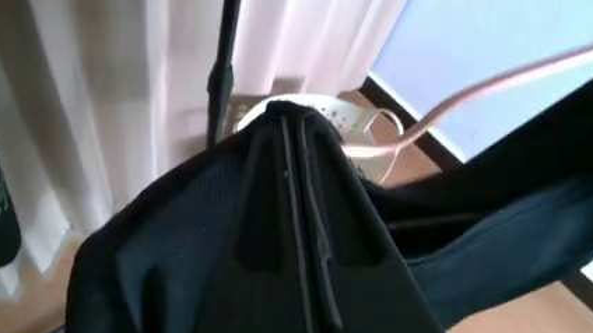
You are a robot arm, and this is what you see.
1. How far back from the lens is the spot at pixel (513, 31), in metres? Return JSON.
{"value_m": 1.298}
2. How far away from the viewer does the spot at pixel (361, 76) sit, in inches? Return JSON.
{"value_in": 69.3}
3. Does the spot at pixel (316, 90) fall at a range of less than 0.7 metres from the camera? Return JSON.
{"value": false}
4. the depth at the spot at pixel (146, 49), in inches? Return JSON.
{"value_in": 30.5}
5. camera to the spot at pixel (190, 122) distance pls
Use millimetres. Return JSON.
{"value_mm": 1161}
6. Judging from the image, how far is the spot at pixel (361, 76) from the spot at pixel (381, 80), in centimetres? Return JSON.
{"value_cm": 7.9}
